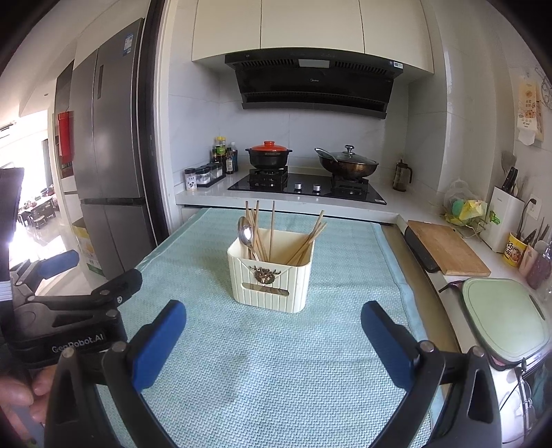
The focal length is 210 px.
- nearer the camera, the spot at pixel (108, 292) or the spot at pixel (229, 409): the spot at pixel (108, 292)
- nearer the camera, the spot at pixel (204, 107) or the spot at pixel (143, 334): the spot at pixel (143, 334)
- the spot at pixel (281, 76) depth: 35.8 inches
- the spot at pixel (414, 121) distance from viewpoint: 36.1 inches
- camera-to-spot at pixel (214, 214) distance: 34.3 inches
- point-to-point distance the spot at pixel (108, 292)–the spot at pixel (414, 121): 57.3 inches
